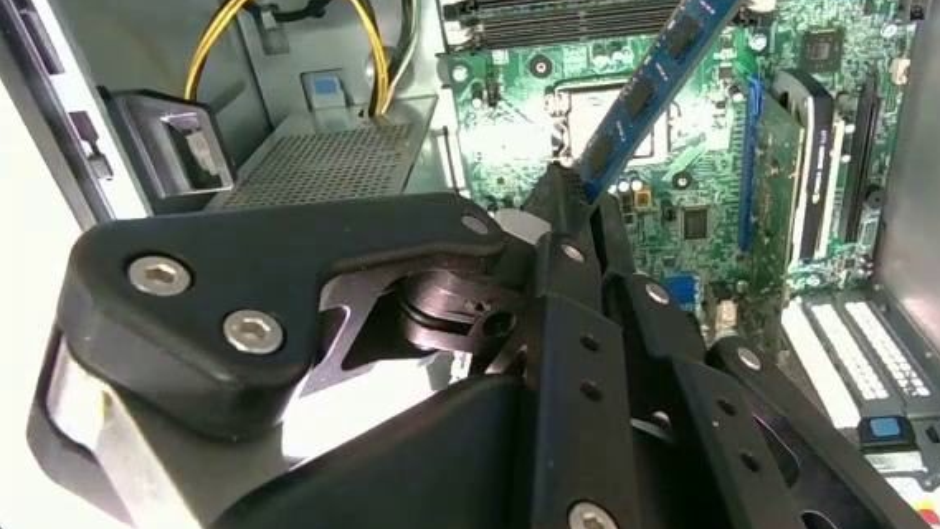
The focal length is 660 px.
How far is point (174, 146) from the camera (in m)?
0.223
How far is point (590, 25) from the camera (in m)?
0.331
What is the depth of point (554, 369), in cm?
8.9
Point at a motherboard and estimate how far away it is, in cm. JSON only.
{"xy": [749, 195], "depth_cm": 37.1}
